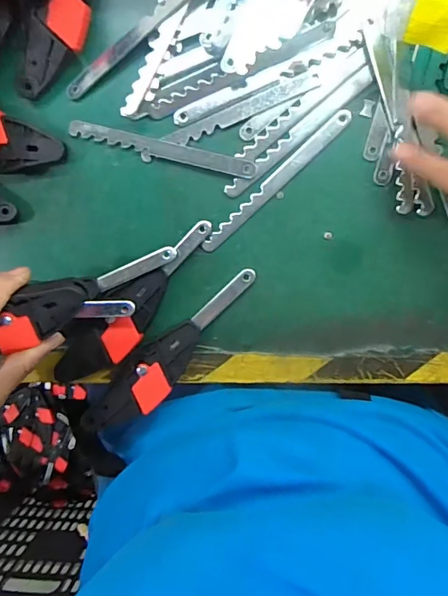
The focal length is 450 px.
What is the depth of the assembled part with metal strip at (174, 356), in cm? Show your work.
Endpoints: (241, 271), (110, 427)
Real span: about 16.6 cm
Span in the image = sqrt((241 - 110)^2 + (427 - 271)^2) = 204 px
Distance from the camera = focal length * real span / span in the image = 450 * 16.6 / 204 = 36.6 cm
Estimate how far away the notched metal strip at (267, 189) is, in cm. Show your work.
Endpoints: (203, 250), (350, 112)
Real span: about 15.6 cm
Span in the image = sqrt((350 - 203)^2 + (250 - 112)^2) = 202 px
Distance from the camera = focal length * real span / span in the image = 450 * 15.6 / 202 = 34.8 cm
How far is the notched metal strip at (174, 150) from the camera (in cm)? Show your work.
Endpoints: (69, 130), (254, 174)
Real span: about 14.7 cm
Span in the image = sqrt((254 - 69)^2 + (174 - 130)^2) = 190 px
Distance from the camera = focal length * real span / span in the image = 450 * 14.7 / 190 = 34.8 cm
